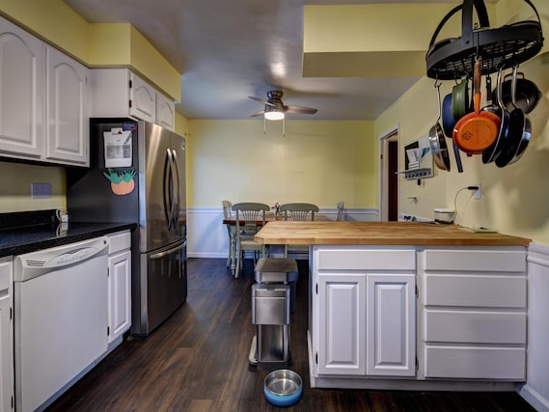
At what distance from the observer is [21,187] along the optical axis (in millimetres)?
2003

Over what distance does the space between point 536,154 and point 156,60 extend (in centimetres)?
285

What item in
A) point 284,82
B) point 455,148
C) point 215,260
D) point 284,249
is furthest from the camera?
point 215,260

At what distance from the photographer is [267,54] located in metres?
2.66

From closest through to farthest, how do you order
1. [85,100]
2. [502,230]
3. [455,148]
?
[455,148], [502,230], [85,100]

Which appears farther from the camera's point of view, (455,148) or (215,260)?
(215,260)

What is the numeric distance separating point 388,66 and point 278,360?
2.23 metres

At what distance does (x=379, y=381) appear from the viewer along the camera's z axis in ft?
5.68

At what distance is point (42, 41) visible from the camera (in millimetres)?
1845

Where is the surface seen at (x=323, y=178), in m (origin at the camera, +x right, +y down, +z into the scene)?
(0.84, -0.48, 5.03)

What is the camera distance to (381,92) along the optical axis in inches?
142

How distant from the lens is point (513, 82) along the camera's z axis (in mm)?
1449

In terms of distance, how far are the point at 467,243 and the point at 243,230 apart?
116 inches

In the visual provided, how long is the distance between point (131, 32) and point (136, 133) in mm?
763

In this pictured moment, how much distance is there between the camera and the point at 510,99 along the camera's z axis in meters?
1.63

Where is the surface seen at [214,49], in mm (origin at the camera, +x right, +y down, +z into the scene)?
(-525, -1368, 2576)

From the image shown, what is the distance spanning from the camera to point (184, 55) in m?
2.69

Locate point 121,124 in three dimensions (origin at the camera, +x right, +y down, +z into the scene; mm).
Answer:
(-1199, -632, 2293)

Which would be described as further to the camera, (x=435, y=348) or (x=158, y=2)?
(x=158, y=2)

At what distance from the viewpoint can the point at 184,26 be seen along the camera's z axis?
222 cm

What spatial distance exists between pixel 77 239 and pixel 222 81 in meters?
2.32

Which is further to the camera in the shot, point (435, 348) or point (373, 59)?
point (373, 59)

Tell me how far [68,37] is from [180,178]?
4.40ft
